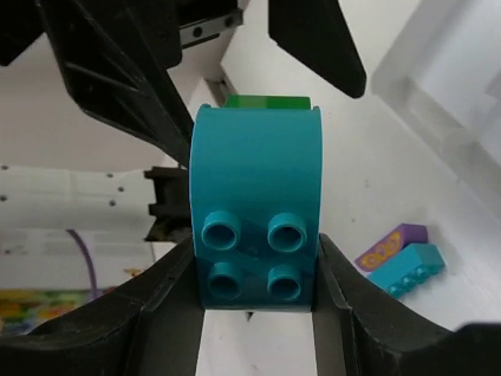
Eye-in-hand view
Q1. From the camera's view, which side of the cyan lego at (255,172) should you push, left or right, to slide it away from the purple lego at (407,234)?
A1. right

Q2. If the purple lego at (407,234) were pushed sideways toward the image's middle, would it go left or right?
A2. left

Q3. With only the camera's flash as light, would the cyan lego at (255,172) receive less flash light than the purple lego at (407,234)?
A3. no

